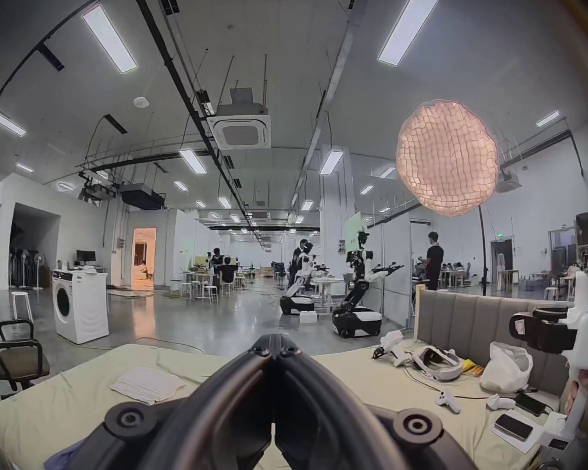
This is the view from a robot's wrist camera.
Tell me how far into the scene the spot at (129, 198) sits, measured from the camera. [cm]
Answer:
Around 555.8 centimeters.
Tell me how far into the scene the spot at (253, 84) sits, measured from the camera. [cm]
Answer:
Around 417.1 centimeters.
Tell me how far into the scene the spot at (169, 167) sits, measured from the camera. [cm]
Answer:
Around 691.5 centimeters.
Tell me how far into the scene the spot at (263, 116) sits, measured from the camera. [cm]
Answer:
Around 293.8 centimeters.
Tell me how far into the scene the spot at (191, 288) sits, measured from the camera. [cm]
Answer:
Around 586.9 centimeters.
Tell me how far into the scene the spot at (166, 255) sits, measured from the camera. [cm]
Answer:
Around 639.3 centimeters.
